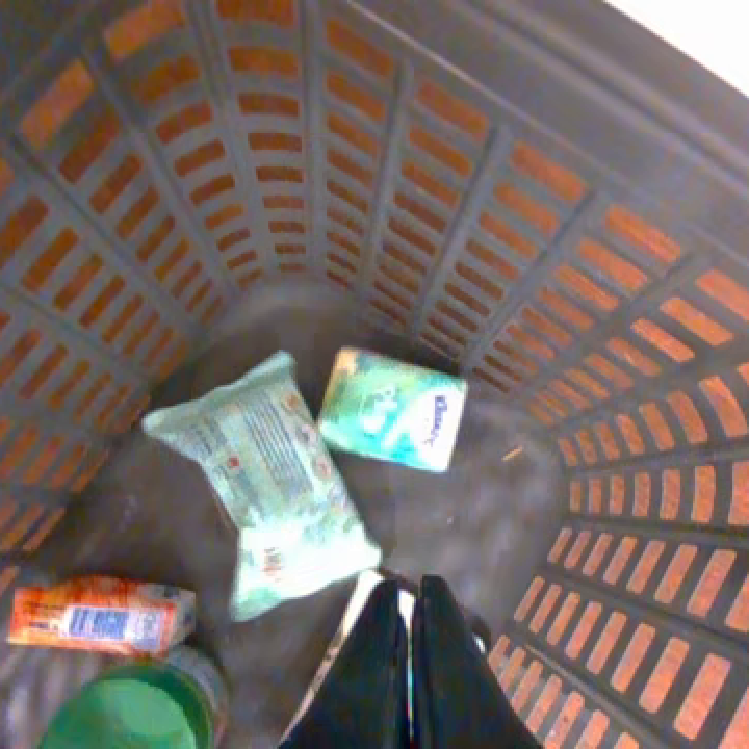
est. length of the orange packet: 8 cm
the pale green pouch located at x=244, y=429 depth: 36 cm
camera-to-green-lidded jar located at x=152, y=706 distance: 28 cm
